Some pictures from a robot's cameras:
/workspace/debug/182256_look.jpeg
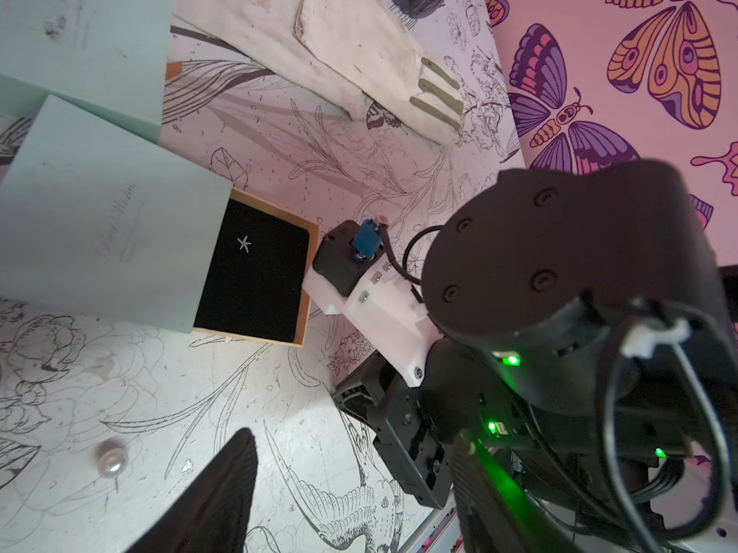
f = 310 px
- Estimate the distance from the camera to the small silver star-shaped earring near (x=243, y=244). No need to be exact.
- approx. 21 centimetres
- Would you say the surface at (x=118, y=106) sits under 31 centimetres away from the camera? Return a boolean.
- true
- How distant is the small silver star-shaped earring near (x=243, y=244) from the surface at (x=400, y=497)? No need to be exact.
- approx. 26 centimetres
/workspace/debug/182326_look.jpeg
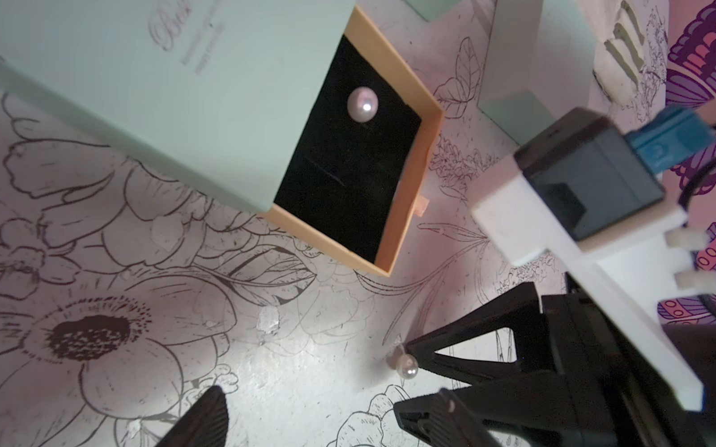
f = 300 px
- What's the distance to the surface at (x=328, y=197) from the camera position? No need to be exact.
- approx. 14 centimetres
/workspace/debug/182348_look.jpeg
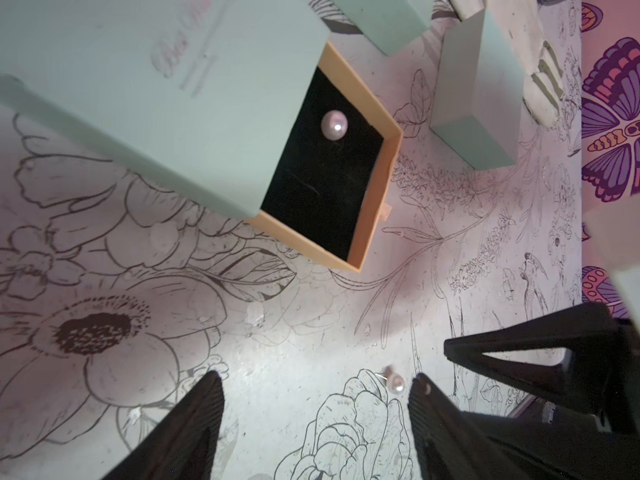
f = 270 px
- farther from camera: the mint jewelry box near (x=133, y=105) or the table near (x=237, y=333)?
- the table
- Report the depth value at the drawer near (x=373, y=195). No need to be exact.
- approx. 16 centimetres
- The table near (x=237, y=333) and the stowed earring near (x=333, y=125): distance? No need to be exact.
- approx. 11 centimetres
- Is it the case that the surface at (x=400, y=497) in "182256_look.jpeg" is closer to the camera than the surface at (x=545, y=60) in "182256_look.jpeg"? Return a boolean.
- true
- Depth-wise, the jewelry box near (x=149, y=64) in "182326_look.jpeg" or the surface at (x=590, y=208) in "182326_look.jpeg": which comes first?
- the jewelry box near (x=149, y=64) in "182326_look.jpeg"
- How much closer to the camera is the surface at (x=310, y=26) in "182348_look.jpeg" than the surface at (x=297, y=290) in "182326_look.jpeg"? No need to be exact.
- 3 centimetres
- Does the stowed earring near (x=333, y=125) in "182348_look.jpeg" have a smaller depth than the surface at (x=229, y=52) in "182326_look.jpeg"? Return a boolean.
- false
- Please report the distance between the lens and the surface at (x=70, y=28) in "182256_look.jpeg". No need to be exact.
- approx. 15 centimetres
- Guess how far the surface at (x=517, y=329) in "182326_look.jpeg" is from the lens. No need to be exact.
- approx. 17 centimetres
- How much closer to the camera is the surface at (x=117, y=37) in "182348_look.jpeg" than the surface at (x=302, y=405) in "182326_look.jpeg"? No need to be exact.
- 7 centimetres
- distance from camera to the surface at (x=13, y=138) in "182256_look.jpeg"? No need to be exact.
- approx. 16 centimetres
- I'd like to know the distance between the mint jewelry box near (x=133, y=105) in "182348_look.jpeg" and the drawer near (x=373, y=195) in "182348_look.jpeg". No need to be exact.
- approx. 12 centimetres
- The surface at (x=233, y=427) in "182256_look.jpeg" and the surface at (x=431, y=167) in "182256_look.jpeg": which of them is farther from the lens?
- the surface at (x=431, y=167) in "182256_look.jpeg"
